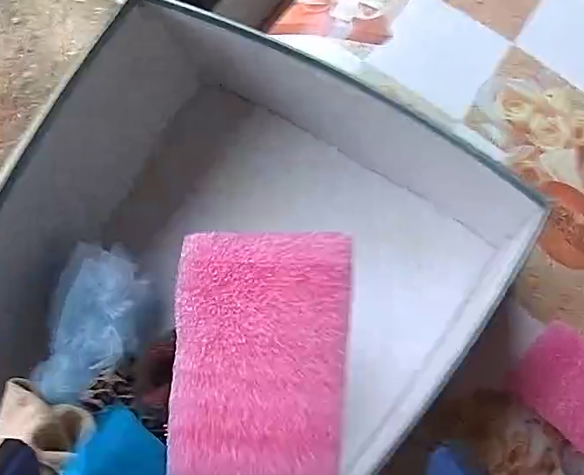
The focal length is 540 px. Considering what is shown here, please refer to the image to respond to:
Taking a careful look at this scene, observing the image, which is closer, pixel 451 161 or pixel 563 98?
pixel 451 161

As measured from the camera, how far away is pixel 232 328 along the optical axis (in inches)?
6.18

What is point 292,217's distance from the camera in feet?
0.96

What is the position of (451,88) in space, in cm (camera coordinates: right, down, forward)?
(9.1, -8.6, 29.0)

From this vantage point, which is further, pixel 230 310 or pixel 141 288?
pixel 141 288

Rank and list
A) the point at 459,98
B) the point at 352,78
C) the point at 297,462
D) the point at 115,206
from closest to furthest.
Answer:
the point at 297,462, the point at 352,78, the point at 459,98, the point at 115,206

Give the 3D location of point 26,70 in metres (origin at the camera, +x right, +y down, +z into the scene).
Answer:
(-0.829, -0.559, 1.515)

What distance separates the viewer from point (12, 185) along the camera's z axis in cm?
22.6

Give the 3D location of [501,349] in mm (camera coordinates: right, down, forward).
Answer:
(109, 55, 259)

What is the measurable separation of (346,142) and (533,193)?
0.378 ft

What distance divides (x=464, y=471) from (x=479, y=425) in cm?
17.5

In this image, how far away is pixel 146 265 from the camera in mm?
306

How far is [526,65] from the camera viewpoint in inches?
11.09

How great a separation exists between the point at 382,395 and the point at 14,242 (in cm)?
20.4

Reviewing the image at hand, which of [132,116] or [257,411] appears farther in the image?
[132,116]

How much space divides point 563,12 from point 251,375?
11.26 inches

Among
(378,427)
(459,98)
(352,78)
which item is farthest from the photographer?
(459,98)

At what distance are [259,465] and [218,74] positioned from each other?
0.22 metres

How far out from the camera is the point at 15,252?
0.25 m

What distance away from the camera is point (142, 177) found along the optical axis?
12.49 inches

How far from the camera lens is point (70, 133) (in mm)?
244

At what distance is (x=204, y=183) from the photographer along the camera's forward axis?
1.009ft

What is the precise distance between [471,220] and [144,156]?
7.45 inches
